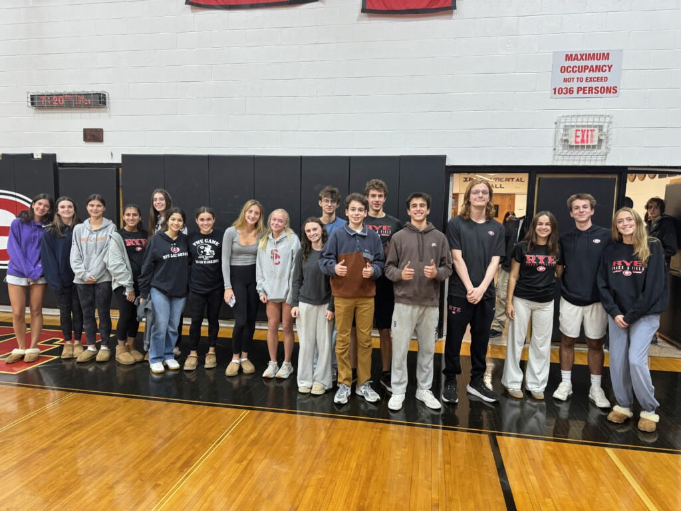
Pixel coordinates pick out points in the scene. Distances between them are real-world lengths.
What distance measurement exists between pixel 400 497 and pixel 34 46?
22.6 ft

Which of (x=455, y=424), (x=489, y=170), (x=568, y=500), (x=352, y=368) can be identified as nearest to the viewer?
(x=568, y=500)

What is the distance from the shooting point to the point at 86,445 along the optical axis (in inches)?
110

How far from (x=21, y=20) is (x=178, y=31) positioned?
2224 mm

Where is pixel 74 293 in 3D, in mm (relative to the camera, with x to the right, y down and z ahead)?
(-2668, 383, 4281)

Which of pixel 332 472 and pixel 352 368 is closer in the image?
pixel 332 472

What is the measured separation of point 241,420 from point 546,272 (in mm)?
2635

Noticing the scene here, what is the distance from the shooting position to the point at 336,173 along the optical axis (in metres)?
5.14

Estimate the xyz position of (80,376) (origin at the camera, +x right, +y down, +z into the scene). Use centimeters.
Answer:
(-236, 110, 389)

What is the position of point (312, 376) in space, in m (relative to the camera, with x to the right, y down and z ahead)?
(-0.24, 1.03, 3.62)

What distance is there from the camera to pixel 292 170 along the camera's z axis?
523 centimetres

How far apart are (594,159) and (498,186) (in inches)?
122

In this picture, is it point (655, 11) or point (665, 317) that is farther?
point (665, 317)

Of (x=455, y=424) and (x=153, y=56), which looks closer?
(x=455, y=424)

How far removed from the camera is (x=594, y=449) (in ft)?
9.29

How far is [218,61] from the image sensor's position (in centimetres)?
534

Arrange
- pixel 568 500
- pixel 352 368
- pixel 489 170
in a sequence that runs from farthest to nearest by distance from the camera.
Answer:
pixel 489 170 > pixel 352 368 > pixel 568 500

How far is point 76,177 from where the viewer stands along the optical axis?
5.71 m

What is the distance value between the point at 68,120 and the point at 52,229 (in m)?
2.42

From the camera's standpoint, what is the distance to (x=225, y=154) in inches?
214

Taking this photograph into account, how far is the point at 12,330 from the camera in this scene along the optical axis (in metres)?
5.23

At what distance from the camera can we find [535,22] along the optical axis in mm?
4723

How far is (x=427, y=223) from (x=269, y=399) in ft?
6.23
